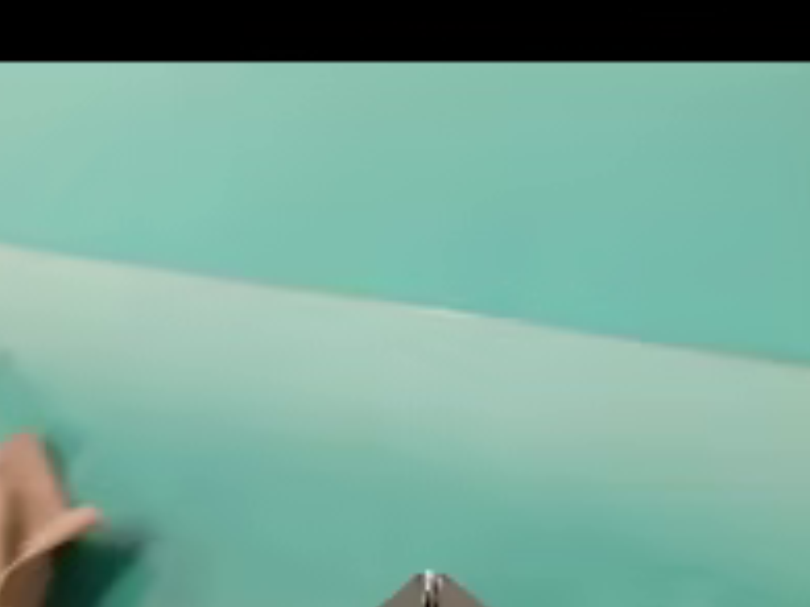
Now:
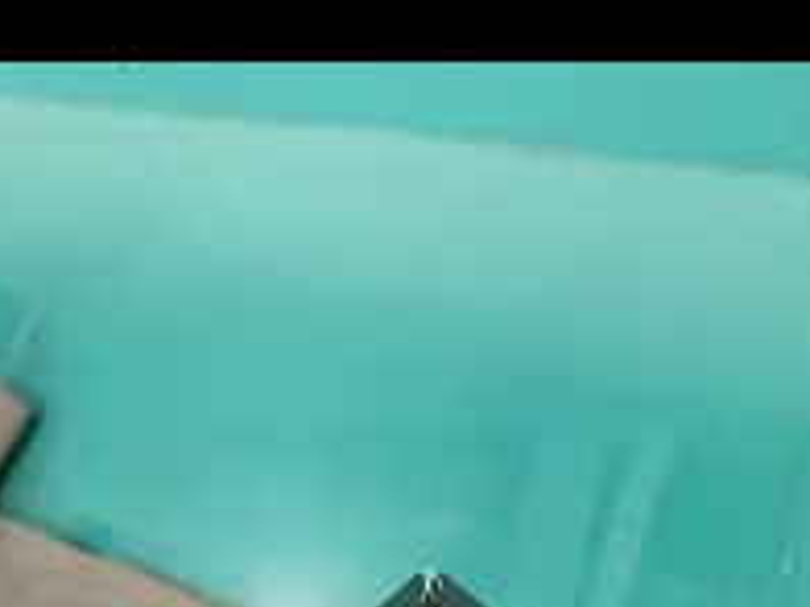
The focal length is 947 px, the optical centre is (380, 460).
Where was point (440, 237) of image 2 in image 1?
[510, 408]
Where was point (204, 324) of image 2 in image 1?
[292, 472]
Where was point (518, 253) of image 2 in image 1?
[581, 427]
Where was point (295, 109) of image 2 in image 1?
[385, 289]
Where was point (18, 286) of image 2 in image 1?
[127, 428]
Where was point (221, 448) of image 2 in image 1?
[301, 585]
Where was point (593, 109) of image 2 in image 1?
[651, 306]
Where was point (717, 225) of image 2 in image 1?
[762, 413]
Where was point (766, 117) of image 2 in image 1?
[807, 323]
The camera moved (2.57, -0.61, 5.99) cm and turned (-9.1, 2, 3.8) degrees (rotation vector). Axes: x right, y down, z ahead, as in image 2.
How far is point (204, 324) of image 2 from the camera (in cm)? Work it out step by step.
Same point in image 1: (292, 472)
Lens distortion: small
Without the rotation = (292, 472) rotated by (9.1, -2, -3.8) degrees = (253, 327)
Disparity in x = 253 - 204 = 49 px
Pixels from centre = 253 - 380 = -127 px
Depth = (focal length * move right - pixels from centre * move ahead) / disparity = (947 * 2.57 - (-127) * 5.99) / 49 = (2433.79 - (-760.73)) / 49 = 3194.52 / 49 = 65.2 cm
